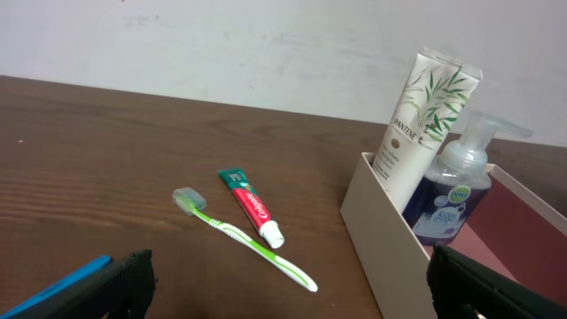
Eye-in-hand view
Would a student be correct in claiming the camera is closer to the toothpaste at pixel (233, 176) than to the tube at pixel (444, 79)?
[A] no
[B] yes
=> A
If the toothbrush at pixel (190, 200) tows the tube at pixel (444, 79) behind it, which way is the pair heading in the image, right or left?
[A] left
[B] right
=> A
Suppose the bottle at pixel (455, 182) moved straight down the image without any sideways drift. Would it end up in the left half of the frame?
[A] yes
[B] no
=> B
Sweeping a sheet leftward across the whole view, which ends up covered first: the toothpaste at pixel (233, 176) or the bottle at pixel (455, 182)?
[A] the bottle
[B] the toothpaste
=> A
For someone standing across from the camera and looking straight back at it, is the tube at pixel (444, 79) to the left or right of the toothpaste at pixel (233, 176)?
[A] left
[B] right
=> A
